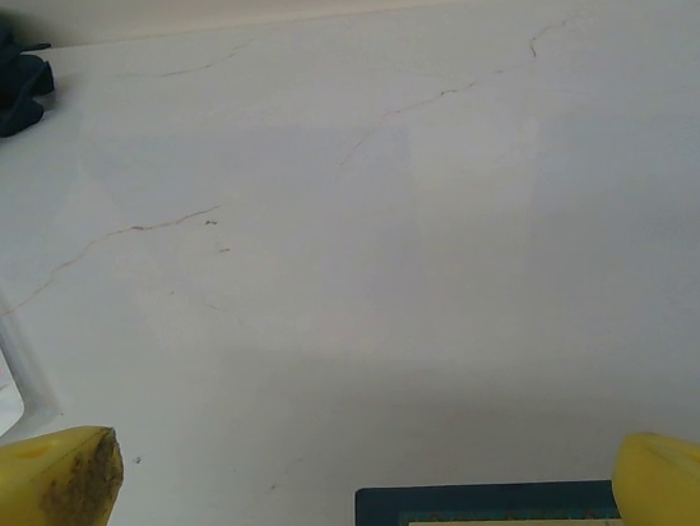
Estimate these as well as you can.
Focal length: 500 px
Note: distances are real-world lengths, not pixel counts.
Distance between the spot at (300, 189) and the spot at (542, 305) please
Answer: 13.5cm
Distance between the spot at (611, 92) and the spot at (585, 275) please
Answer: 13.0cm
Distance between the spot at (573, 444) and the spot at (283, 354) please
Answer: 10.8cm
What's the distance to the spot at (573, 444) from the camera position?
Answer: 15.4cm
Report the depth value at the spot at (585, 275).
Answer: 19.4cm
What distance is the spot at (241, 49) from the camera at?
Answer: 39.3cm
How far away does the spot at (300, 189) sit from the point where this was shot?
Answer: 26.3cm
